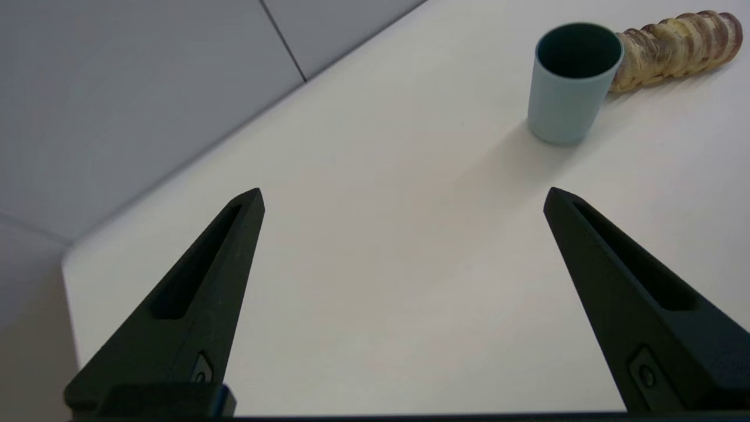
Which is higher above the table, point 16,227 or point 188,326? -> point 188,326
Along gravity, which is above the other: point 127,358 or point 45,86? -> point 127,358
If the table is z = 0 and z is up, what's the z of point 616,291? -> 27.7 centimetres
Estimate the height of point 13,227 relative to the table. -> 7.4 centimetres
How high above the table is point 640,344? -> 28.0 centimetres
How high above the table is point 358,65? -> 0.0 centimetres
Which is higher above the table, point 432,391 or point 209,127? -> point 209,127
